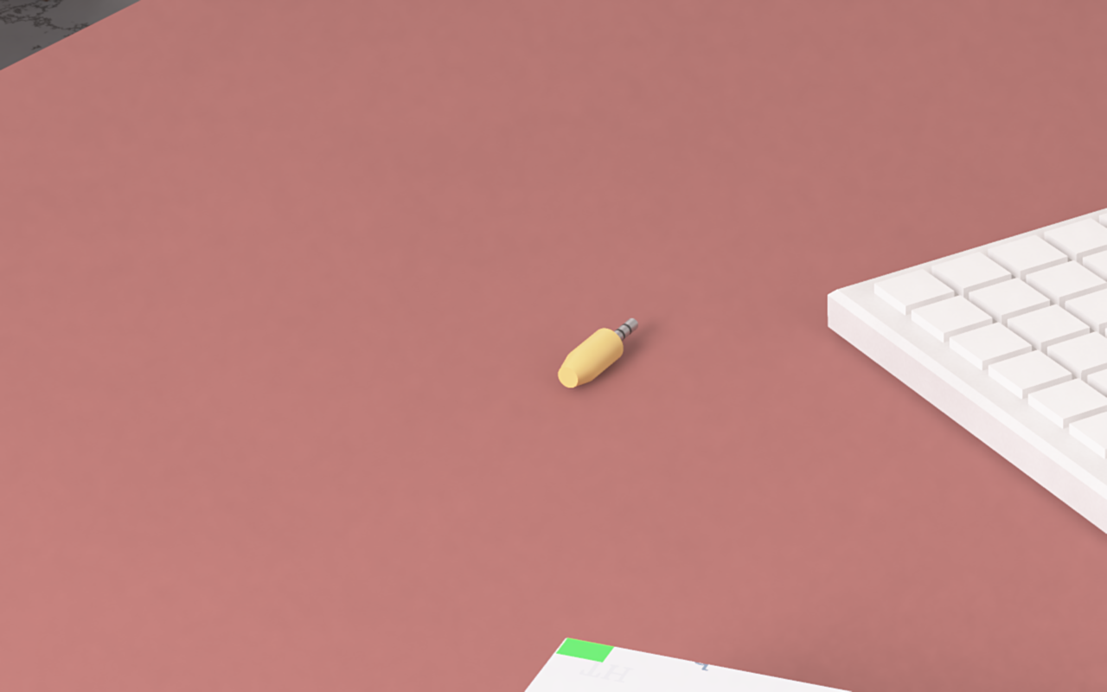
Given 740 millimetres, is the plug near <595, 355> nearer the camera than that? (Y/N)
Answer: N
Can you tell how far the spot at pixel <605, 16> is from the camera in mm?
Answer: 1414
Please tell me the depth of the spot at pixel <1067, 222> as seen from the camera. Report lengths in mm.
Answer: 1237
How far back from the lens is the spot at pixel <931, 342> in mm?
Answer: 1177
